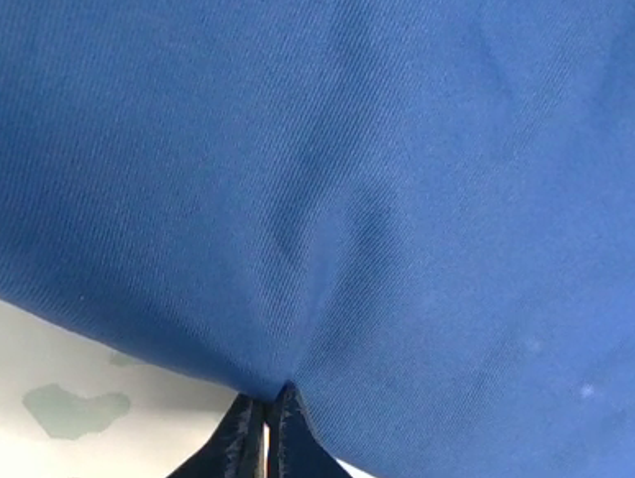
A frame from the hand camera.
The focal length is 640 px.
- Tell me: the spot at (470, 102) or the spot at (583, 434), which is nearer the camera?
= spot at (470, 102)
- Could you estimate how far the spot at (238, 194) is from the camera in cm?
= 12.5
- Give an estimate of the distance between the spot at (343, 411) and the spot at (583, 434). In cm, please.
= 7.1
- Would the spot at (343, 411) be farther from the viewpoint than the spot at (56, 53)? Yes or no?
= Yes
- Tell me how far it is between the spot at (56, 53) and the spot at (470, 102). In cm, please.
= 7.8
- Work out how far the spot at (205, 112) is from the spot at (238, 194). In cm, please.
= 1.7
